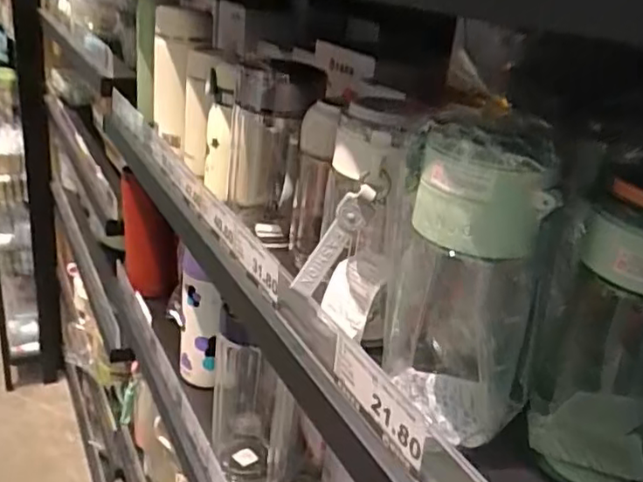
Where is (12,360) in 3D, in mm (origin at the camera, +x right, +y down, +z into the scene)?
(-885, 342, 1787)

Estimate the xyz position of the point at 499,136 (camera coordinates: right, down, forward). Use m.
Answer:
(0.078, -0.046, 0.275)

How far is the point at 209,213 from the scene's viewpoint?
1.873 feet

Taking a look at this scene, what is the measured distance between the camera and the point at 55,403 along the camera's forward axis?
1.766 meters

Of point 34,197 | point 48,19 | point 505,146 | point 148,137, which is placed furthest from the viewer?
point 34,197

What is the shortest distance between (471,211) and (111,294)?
88.4 cm

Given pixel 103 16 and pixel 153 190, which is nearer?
pixel 153 190

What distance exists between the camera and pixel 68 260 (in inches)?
60.38

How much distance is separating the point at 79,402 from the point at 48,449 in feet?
0.493

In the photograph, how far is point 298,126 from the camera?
50.1 cm

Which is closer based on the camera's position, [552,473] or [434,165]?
[434,165]

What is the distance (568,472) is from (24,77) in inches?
60.80

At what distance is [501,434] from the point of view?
341mm

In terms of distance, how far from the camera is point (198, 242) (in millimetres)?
569

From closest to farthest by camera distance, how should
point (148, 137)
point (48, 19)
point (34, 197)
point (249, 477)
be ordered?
point (249, 477), point (148, 137), point (48, 19), point (34, 197)

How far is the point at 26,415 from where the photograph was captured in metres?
1.719

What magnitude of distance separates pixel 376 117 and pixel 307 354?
0.161 meters

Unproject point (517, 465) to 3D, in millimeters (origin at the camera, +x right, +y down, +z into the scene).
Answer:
(105, 121, 335)

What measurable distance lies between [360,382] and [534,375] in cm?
9.6

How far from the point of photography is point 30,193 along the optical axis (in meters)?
1.623

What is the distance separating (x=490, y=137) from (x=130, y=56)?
733mm

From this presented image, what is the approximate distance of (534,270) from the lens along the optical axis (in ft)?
0.995

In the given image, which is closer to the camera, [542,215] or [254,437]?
[542,215]
